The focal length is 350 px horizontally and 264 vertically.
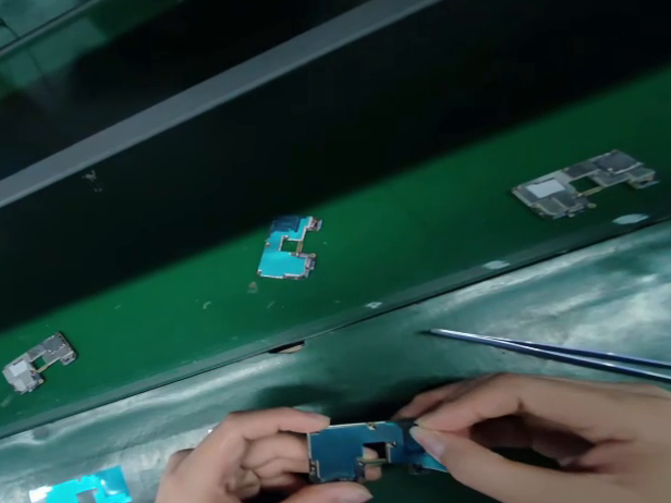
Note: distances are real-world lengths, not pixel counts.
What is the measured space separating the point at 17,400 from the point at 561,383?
13.81 inches

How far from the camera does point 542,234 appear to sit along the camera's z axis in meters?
0.28

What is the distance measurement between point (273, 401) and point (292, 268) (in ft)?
0.40

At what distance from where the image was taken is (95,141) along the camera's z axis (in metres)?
0.33

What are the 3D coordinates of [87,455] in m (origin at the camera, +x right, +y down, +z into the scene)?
(-0.164, 0.187, 0.177)

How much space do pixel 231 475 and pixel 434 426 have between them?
0.326 feet

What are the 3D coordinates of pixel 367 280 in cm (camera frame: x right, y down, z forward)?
(2.1, 2.7, 26.1)

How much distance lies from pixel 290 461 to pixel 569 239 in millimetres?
245

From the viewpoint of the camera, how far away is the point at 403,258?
270mm

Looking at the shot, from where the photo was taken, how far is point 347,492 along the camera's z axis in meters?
0.15

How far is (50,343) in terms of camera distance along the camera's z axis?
224mm

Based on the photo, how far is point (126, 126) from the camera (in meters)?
0.34

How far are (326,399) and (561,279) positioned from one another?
16.6cm

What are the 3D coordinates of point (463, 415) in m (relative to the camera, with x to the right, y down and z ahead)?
(0.056, 0.098, 0.169)

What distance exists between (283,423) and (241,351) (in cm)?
8.6

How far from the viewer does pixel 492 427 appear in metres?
0.19

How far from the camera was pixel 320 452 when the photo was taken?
15.9 centimetres

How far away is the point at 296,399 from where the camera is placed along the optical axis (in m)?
0.21
